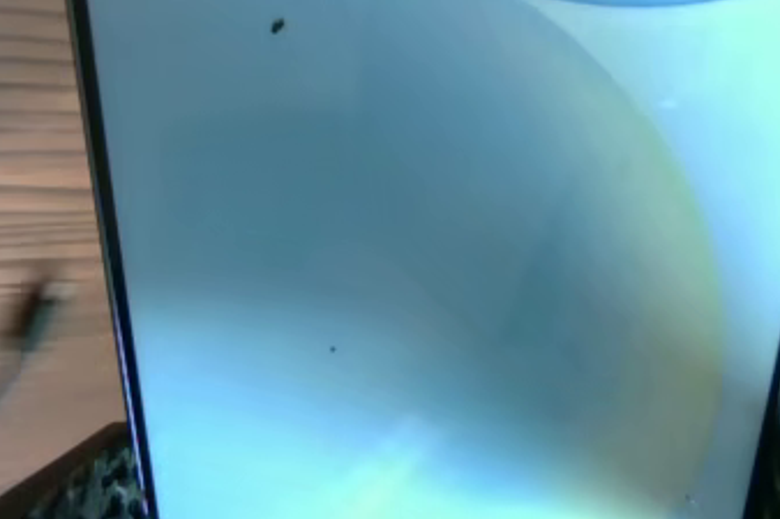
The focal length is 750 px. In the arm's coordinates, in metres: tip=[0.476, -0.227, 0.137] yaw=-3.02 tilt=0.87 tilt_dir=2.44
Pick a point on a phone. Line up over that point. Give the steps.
Phone: at (471, 5)
Going straight down, the gripper lands at: (458, 464)
Offset right in the image ≈ 0.021 m
Offset up in the image ≈ 0.049 m
Image right, in the arm's axes = (cos(yaw), sin(yaw)) = (cos(-3.02), sin(-3.02)) = (-0.993, -0.121)
Image up, in the arm's axes = (-sin(yaw), cos(yaw)) = (0.121, -0.993)
Move = offset right × image right + offset up × image up = 0.021 × (-0.993, -0.121) + 0.049 × (0.121, -0.993) = (-0.015, -0.051) m
Goal = tip + move = (0.476, -0.227) + (-0.015, -0.051) = (0.461, -0.278) m
Distance to move = √((-0.015)² + (-0.051)²) = 0.053 m
Lined up to begin with (within 0.02 m)? 0.053 ≥ 0.02, so no
